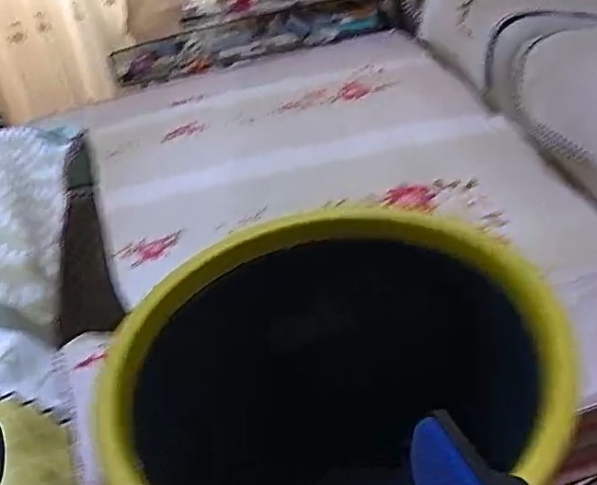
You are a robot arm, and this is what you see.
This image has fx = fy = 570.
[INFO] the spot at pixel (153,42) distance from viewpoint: 8 feet
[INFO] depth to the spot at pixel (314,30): 8 feet
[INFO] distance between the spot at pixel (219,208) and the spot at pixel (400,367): 3 feet
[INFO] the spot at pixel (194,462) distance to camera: 1 foot
